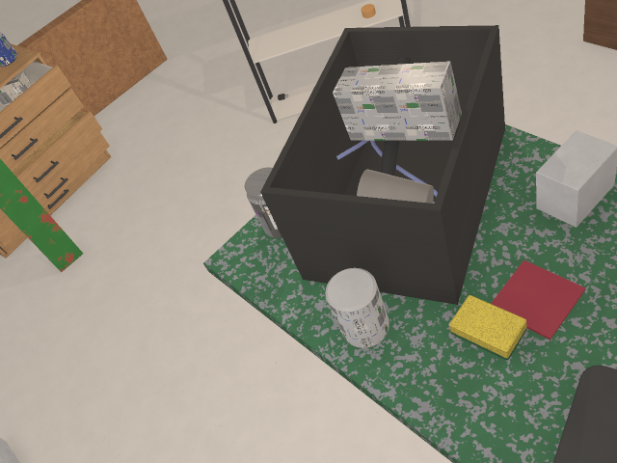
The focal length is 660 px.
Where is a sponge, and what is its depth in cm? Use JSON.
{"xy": [488, 327], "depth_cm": 91.8}
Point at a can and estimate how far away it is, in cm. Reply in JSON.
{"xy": [358, 307], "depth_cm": 90.0}
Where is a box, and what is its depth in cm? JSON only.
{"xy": [576, 177], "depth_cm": 96.4}
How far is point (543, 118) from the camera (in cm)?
228.9
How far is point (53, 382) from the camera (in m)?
2.143
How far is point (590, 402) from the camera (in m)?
0.833
